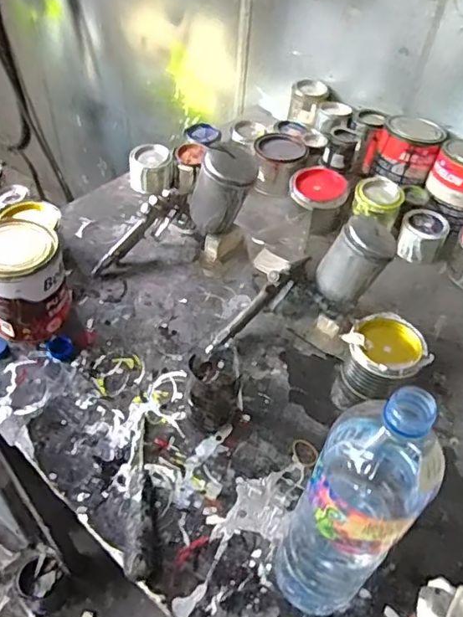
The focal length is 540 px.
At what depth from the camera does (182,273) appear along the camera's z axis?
0.86 m

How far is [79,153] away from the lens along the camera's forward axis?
1.89 m

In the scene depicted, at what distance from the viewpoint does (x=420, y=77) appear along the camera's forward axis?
96.1cm

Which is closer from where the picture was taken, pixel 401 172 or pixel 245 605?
pixel 245 605

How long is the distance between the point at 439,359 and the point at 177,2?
3.190 ft

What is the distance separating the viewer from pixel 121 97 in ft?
5.10

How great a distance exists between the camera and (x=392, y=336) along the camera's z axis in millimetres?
723

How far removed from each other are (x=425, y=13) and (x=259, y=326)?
0.59 meters

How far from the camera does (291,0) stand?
103.7cm

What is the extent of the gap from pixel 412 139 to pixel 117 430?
69.4 centimetres

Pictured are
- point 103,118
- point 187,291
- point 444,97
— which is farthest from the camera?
point 103,118

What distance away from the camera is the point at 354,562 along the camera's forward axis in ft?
1.58

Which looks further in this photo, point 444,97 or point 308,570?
point 444,97

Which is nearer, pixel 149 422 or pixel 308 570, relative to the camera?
pixel 308 570

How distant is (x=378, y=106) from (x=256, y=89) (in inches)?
12.59

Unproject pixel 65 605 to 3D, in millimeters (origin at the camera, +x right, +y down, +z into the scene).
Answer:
(-416, 745, 1365)

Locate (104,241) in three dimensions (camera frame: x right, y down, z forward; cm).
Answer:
(-21.1, -11.1, 90.0)

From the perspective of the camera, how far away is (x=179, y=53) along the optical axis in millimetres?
1316

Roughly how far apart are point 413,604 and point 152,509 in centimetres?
29.3

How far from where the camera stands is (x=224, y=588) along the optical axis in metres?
0.56

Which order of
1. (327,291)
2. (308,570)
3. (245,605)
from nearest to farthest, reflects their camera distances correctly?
(308,570) → (245,605) → (327,291)

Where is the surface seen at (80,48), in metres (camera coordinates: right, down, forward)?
(-0.431, -0.745, 1.554)

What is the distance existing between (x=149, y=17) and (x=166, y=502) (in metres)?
1.14
